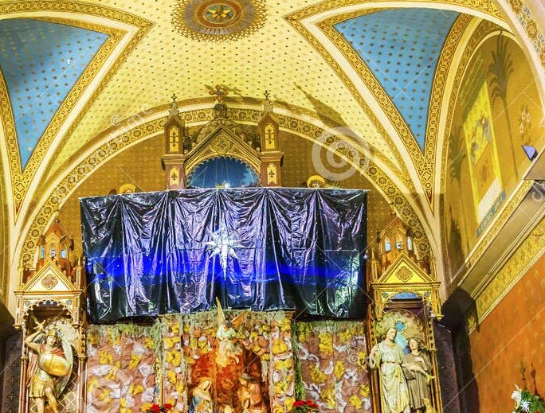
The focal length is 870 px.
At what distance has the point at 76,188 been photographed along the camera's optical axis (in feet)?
57.5

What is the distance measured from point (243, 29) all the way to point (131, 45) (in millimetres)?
2054

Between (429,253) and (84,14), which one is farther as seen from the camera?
(429,253)

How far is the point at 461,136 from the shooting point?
16010 mm

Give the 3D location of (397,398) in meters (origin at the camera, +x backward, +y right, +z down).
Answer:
(-14.30, 2.08, 3.20)

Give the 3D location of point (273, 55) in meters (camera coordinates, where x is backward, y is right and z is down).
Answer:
(-16.69, 0.00, -2.82)

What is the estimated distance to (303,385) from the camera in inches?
597

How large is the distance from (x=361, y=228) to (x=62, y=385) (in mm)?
5981

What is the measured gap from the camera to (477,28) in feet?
49.3

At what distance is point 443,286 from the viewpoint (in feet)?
55.0

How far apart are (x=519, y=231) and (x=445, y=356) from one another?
4.17 m

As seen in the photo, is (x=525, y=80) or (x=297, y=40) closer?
(x=525, y=80)

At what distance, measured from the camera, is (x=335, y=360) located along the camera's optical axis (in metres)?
15.6

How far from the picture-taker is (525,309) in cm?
1304

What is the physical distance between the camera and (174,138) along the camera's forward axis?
1708 centimetres

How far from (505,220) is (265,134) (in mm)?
5587

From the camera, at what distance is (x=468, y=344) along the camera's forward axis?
16.0 m

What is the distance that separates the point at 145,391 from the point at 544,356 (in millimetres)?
6784

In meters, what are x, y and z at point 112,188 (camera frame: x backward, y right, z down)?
(-17.63, -3.27, -0.35)

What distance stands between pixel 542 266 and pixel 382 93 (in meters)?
5.40
